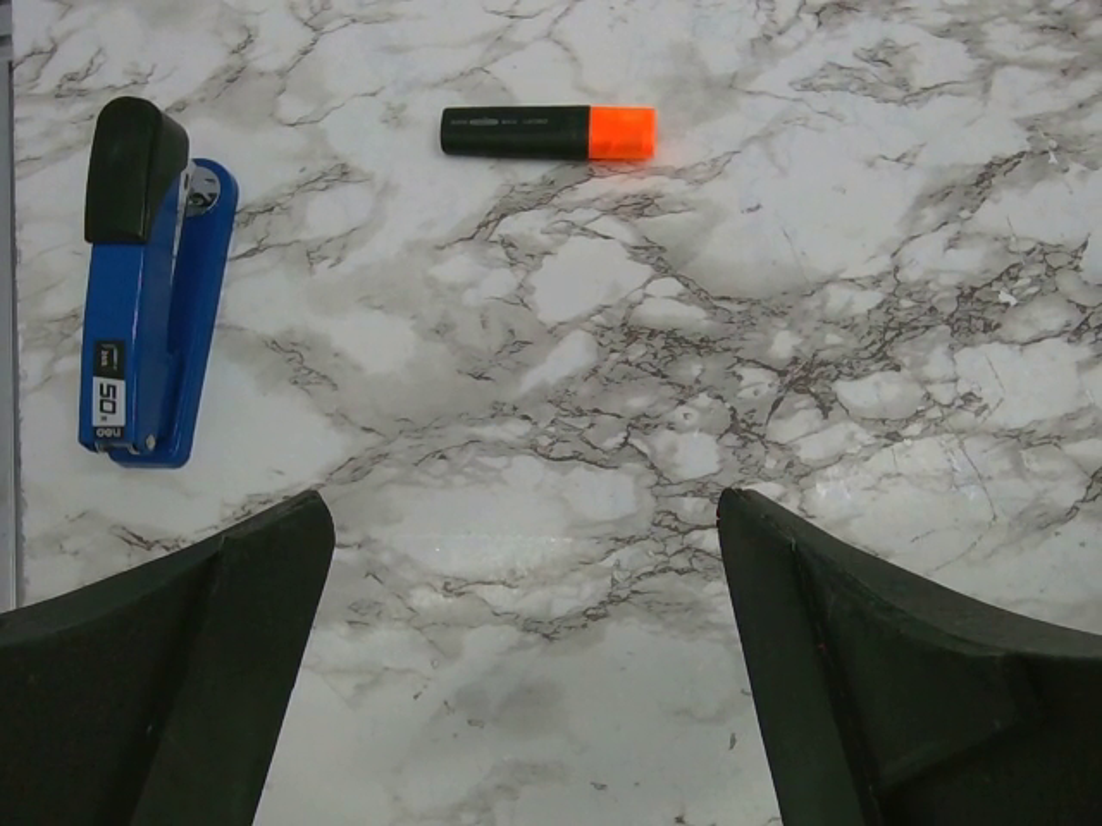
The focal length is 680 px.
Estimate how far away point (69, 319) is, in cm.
31.3
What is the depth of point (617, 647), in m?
0.275
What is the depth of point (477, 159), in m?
0.337
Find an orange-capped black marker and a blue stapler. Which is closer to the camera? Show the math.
Orange-capped black marker: pixel (548, 131), depth ≈ 32.5 cm
Blue stapler: pixel (147, 284), depth ≈ 27.1 cm
Compare the depths: 27.1 < 32.5
Closer: blue stapler
